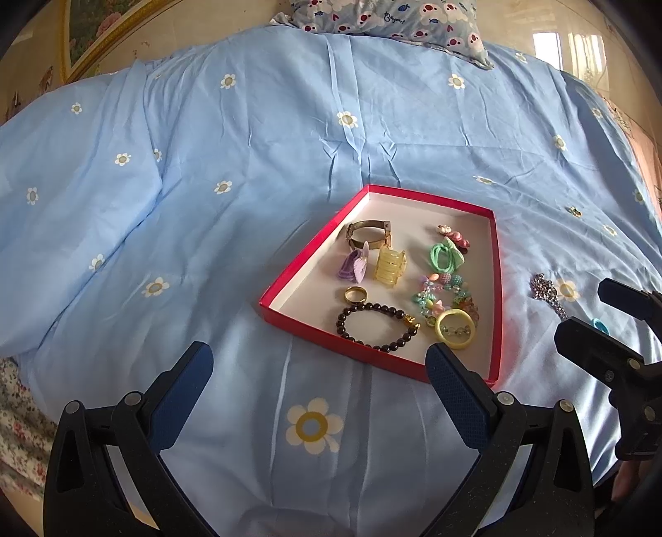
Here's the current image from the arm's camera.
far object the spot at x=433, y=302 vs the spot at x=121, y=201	The spot at x=121, y=201.
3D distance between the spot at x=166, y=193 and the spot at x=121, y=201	14.3 cm.
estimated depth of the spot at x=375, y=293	25.4 cm.
